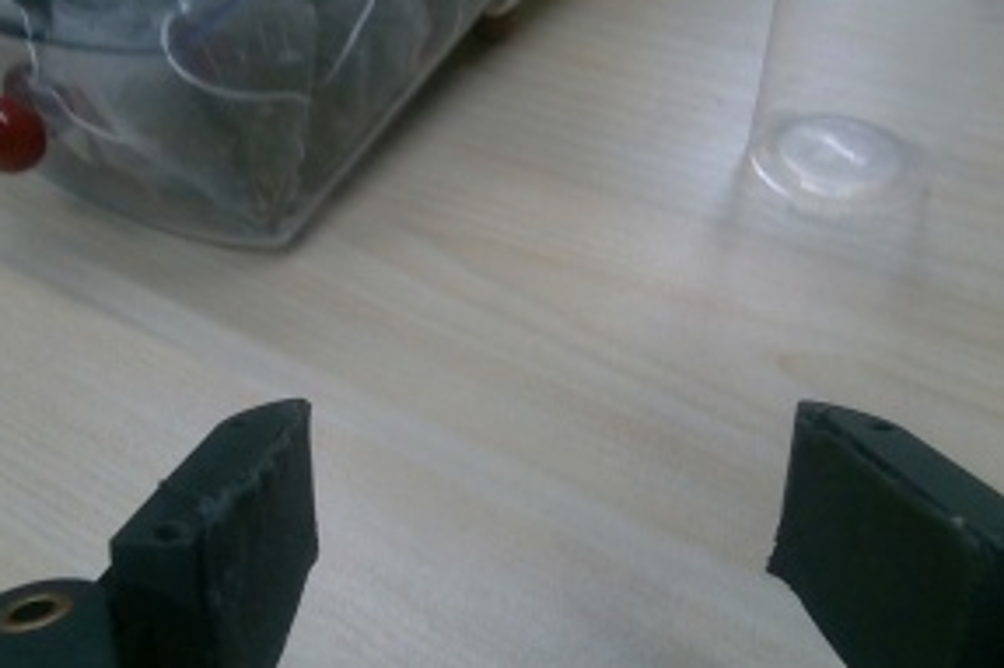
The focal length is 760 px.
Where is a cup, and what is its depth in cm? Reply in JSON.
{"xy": [890, 43], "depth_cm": 16.1}
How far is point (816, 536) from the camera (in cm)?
9.1
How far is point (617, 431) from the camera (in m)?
0.160
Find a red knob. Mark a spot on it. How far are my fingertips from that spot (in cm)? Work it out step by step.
Where the fingertips would meet: at (538, 439), depth ~ 11.2 cm
Red knob: at (1, 127), depth ~ 17.3 cm
Ahead = object depth - fingertip depth = 17.3 - 11.2 = 6.1 cm
Right of the fingertips ~ -11.8 cm
Down from the fingertips ~ -6.8 cm
Total distance = sqrt(ahead**2 + right**2 + down**2) = sqrt(6.1**2 + (-11.8)**2 + (-6.8)**2) = 14.9 cm
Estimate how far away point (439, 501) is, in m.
0.151
